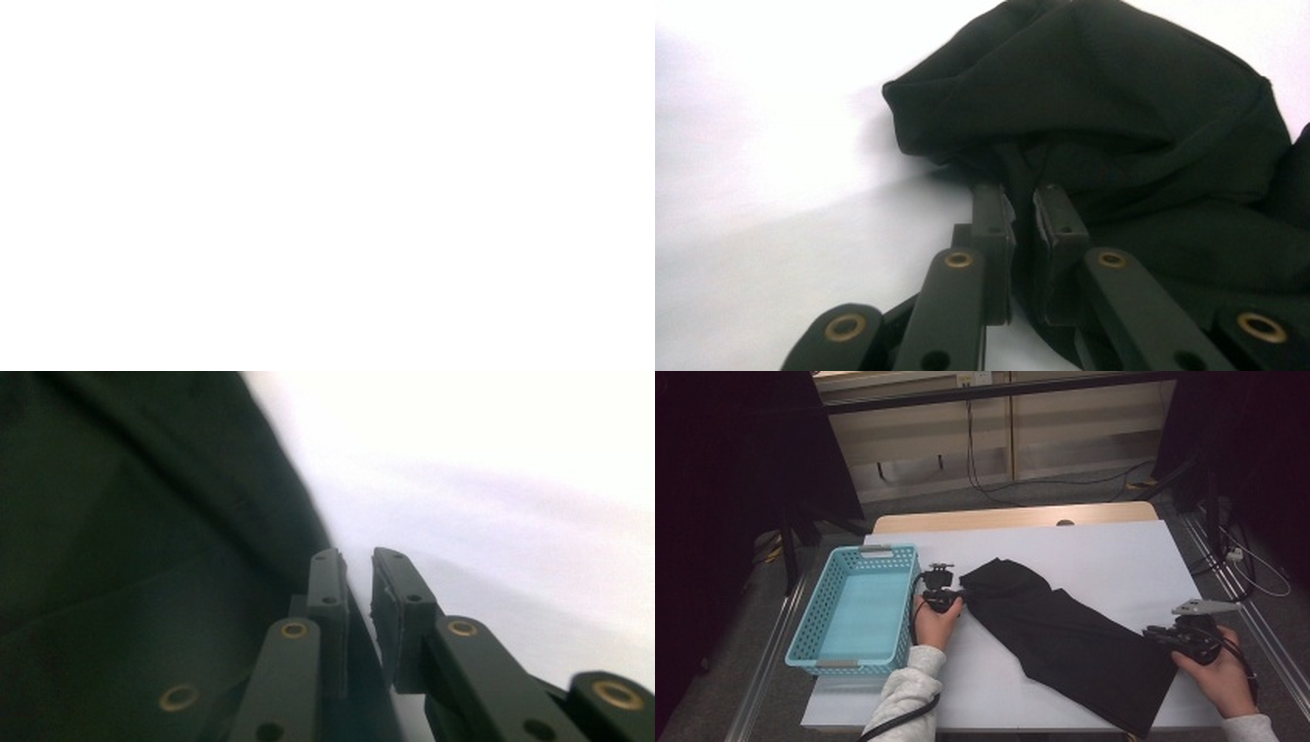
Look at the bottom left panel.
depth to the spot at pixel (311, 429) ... 7.3 in
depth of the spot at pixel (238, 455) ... 7.0 in
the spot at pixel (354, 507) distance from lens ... 6.3 in
